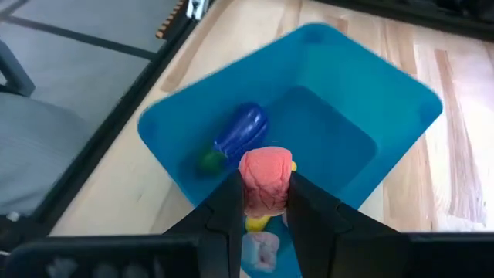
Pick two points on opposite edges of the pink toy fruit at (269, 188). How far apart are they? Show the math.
True size: about 2.8 cm
Opposite edges: (264, 148), (273, 215)
Size in the image = sqrt((273 - 264)^2 + (215 - 148)^2) = 68 px
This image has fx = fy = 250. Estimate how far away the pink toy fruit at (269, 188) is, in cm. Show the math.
Depth = focal length * true size / size in the image = 250 * 2.8 / 68 = 10.3 cm
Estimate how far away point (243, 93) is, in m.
0.21
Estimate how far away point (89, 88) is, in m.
1.37
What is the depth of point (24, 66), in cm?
143.5
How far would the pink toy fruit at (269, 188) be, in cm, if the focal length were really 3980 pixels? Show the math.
Depth = focal length * true size / size in the image = 3980 * 2.8 / 68 = 163.9 cm
